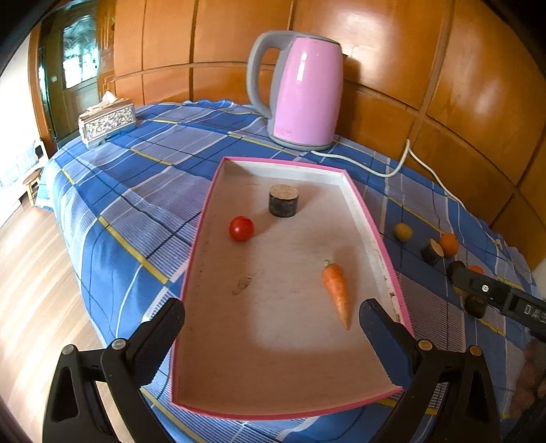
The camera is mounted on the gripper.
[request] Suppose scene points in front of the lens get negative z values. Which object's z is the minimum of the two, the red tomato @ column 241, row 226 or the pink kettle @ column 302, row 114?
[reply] The pink kettle.
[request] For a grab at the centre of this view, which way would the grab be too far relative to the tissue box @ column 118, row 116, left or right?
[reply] Right.
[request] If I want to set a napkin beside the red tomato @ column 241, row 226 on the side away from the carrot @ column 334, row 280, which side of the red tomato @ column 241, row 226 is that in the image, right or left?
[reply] Left.
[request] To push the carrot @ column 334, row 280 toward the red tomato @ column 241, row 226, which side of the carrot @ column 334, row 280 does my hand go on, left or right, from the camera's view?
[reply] Right.
